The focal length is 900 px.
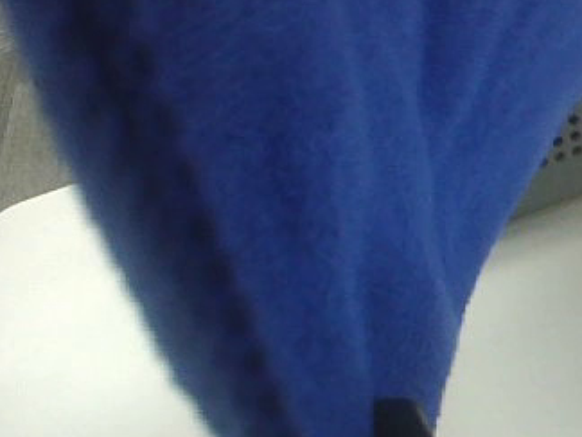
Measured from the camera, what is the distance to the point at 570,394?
0.36 meters

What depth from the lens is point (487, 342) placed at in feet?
1.30

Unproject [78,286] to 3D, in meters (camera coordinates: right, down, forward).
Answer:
(-0.124, 0.040, 0.538)

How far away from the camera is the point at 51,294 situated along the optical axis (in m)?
0.54

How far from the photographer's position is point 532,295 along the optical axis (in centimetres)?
41.1

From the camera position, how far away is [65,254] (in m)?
0.57

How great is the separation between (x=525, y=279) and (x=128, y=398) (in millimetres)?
202

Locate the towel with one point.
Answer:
[326,105]

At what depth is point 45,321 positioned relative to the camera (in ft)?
1.72

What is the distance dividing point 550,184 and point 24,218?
1.166 feet

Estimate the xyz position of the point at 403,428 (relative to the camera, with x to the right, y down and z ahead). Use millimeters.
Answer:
(13, 25, 106)

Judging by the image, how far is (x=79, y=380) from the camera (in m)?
0.47

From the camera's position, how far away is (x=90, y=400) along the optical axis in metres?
0.46
